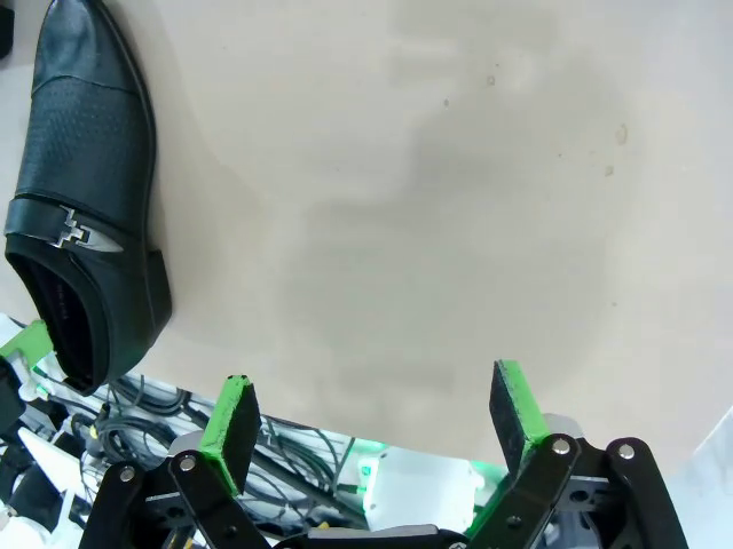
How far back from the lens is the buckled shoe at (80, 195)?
0.200 m
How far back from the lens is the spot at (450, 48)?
0.185 m
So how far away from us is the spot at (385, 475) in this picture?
0.522 m
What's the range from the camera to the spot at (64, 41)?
0.177 m
